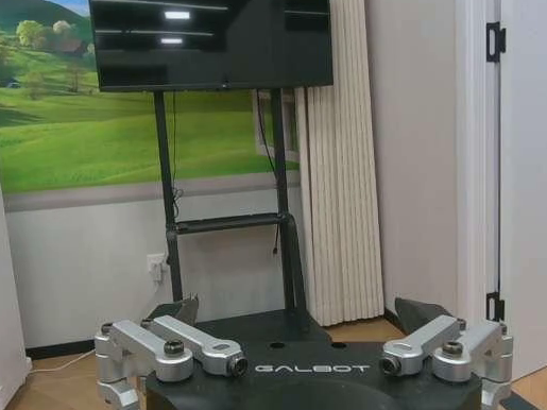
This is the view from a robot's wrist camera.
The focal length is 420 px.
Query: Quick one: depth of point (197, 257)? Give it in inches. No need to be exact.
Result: About 79 in
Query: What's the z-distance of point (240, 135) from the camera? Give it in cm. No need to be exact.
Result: About 198 cm
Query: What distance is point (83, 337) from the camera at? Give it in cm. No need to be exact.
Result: About 193 cm
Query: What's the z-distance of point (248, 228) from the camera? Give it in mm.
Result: About 2037 mm
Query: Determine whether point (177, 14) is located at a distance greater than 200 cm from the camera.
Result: No
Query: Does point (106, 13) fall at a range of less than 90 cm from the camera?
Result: No
